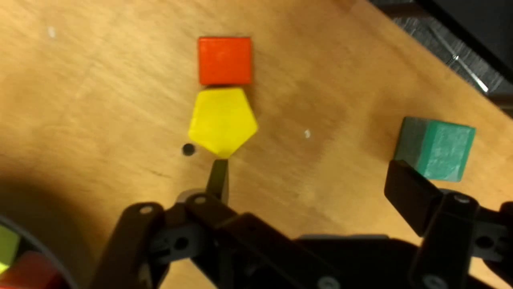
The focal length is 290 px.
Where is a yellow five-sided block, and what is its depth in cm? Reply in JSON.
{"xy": [222, 123], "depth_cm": 16.5}
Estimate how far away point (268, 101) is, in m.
0.21
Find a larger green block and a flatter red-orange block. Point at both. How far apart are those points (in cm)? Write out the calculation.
Larger green block: pixel (446, 150), depth ≈ 20.3 cm
Flatter red-orange block: pixel (225, 60), depth ≈ 18.1 cm
Offset across the image ≈ 16.0 cm
Depth offset = 20.3 - 18.1 = 2.2 cm
Straight-line distance = √(offset across the image² + depth offset²) = √(16.0² + 2.2²) = 16.2 cm
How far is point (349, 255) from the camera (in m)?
0.09
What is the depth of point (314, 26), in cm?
20.2
